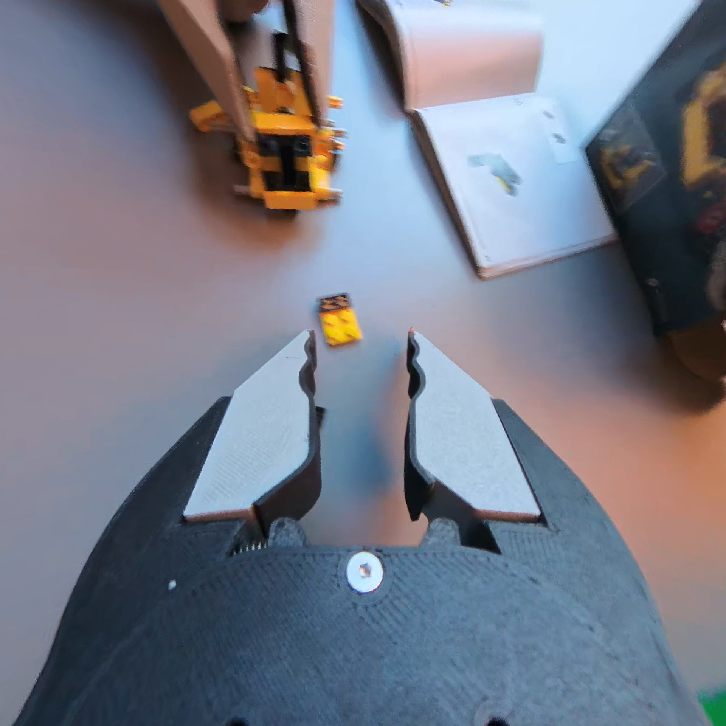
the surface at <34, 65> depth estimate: 16.6 cm
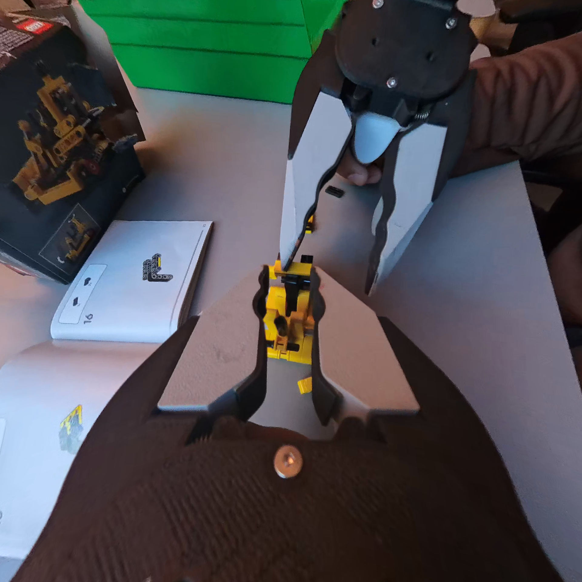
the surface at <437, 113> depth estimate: 13.5 cm
